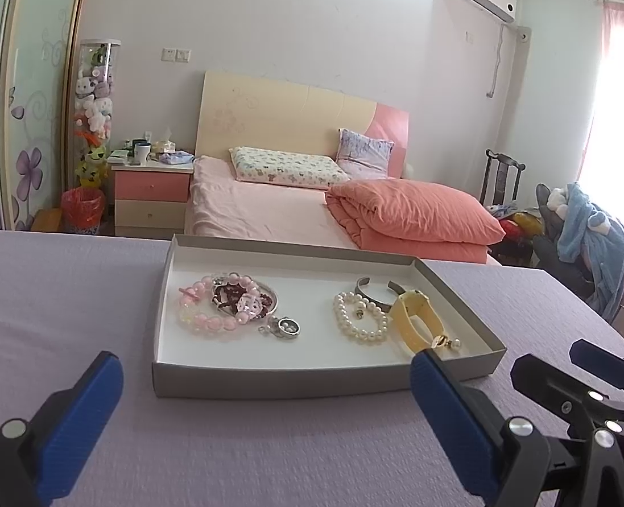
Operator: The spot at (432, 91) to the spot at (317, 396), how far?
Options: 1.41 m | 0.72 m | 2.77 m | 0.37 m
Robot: 2.77 m
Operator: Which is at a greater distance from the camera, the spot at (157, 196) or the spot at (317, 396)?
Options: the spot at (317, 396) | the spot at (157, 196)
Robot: the spot at (157, 196)
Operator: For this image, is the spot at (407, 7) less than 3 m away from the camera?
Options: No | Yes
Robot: Yes
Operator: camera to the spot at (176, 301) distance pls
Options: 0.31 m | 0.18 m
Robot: 0.31 m
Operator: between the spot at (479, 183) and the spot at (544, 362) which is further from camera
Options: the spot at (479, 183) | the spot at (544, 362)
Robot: the spot at (479, 183)
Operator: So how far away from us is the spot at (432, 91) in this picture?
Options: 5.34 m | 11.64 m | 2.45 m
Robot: 2.45 m
